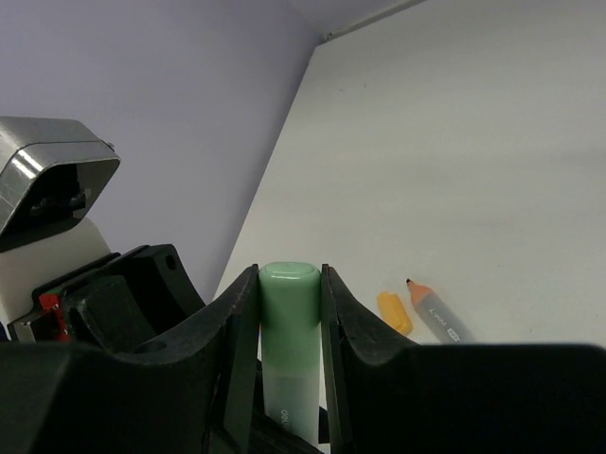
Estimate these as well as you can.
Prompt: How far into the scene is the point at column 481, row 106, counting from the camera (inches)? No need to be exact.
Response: Close to 16 in.

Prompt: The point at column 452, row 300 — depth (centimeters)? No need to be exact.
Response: The camera is 34 cm from the point at column 452, row 300.

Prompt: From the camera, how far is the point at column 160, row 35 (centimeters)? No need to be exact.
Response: Somewhere near 56 cm.

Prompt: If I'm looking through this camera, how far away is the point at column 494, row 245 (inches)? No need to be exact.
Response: The point at column 494, row 245 sits about 13 in away.

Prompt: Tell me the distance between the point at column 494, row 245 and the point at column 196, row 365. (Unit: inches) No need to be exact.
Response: roughly 13 in

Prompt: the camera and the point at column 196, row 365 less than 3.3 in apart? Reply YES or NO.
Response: YES

